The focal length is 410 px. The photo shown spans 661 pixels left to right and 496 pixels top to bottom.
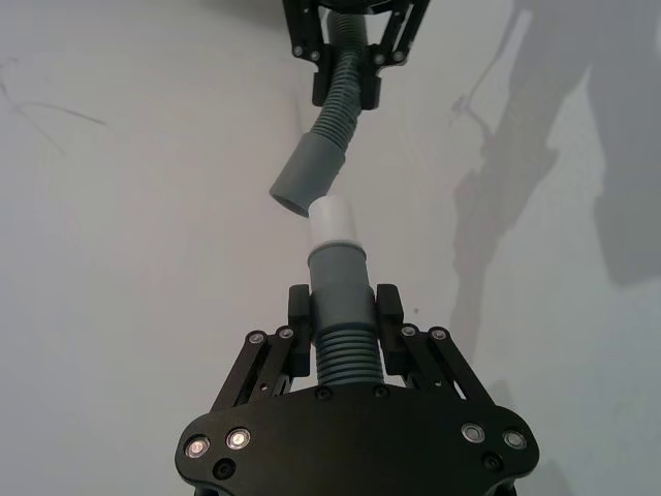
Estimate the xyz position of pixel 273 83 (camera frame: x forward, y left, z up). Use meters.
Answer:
(0.625, 0.087, 0.257)

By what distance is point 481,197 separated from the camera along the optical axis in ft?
0.911

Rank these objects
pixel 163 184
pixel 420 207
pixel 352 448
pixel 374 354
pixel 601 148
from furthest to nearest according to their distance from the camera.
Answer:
1. pixel 163 184
2. pixel 420 207
3. pixel 601 148
4. pixel 374 354
5. pixel 352 448

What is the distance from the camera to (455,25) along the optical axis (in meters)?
0.367

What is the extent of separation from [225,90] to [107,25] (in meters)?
0.170

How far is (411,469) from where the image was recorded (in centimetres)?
8.3

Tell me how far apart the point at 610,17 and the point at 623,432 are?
22.7cm

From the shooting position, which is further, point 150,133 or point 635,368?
point 150,133

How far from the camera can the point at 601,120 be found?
0.220m

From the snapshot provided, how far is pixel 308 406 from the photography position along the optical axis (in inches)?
3.91

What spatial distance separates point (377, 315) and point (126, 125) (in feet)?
1.615

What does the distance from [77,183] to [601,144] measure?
19.96 inches

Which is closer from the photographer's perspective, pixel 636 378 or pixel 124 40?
pixel 636 378

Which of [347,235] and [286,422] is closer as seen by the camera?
[286,422]

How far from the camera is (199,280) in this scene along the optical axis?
48.6cm

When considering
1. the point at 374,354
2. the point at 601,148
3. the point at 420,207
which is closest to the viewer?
the point at 374,354

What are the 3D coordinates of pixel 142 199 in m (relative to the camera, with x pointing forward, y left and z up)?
(0.495, 0.229, 0.061)

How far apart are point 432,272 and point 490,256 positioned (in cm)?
5.0

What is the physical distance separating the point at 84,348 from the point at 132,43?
0.405 metres

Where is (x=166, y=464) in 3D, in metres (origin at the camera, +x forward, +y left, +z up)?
(0.400, 0.162, -0.213)

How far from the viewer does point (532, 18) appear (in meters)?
0.289

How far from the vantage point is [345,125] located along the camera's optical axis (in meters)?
0.186

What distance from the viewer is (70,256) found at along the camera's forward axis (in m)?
0.442
